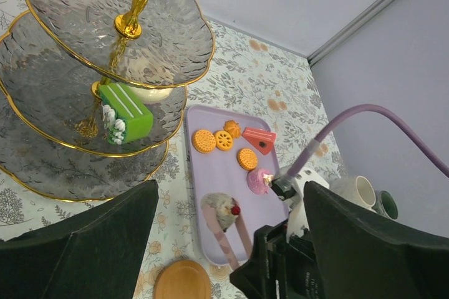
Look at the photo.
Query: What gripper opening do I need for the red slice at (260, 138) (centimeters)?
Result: 4 centimeters
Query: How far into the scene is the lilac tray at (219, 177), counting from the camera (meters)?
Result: 0.52 meters
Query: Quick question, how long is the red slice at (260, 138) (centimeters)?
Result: 7 centimeters
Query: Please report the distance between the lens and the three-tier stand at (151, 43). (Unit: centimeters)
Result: 25 centimeters
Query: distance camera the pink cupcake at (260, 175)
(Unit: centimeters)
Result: 54 centimeters
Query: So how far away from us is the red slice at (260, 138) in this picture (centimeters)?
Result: 58 centimeters
